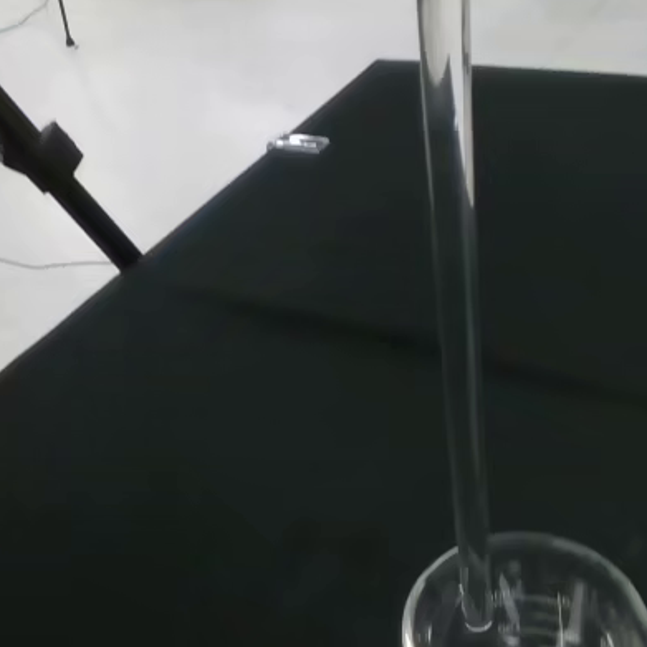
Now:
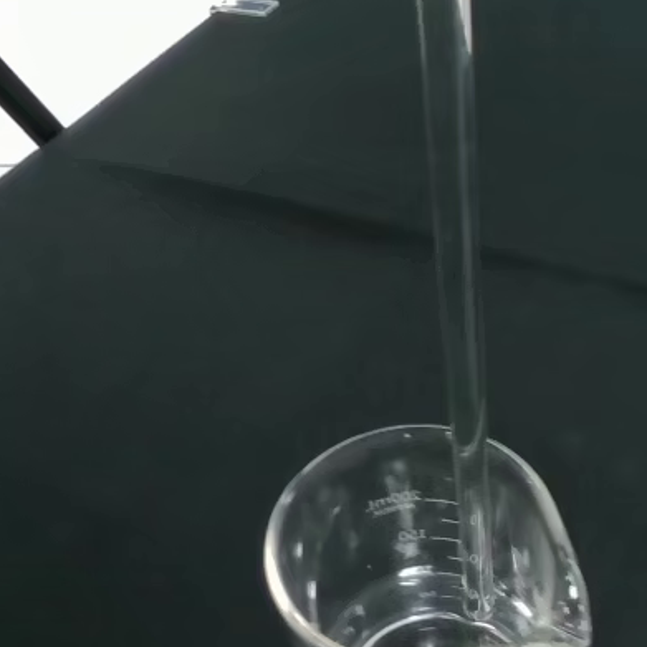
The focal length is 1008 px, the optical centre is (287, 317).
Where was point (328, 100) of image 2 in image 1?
[384, 230]
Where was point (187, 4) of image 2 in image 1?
[206, 111]
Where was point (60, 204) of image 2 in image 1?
[149, 325]
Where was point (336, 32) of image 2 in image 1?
[385, 167]
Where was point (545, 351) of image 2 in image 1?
[599, 462]
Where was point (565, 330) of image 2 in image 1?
[615, 442]
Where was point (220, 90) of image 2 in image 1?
[285, 220]
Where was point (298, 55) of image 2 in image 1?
[353, 188]
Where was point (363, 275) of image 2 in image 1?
[430, 391]
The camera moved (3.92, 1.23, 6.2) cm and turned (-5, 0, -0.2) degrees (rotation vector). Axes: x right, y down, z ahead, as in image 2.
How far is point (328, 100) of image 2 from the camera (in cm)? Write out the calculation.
Same point in image 1: (384, 230)
Lens distortion: small
Without the rotation = (384, 230) rotated by (5, 0, 0.2) degrees = (386, 141)
Parallax in x = 386 − 328 = 58 px
Pixels from centre = 386 − 287 = 99 px
Depth = (focal length × move right − pixels from centre × move ahead) / parallax = (1008 × 3.92 − 99 × 6.2) / 58 = (3951.36 − 613.8) / 58 = 3337.56 / 58 = 57.5 cm
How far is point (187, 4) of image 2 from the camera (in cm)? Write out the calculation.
Same point in image 1: (206, 111)
Lens distortion: small
Without the rotation = (206, 111) rotated by (5, 0, 0.2) degrees = (205, 17)
Parallax in x = 205 − 187 = 18 px
Pixels from centre = 205 − 287 = -82 px
Depth = (focal length × move right − pixels from centre × move ahead) / parallax = (1008 × 3.92 − (-82) × 6.2) / 18 = (3951.36 − (-508.4)) / 18 = 4459.76 / 18 = 247.8 cm
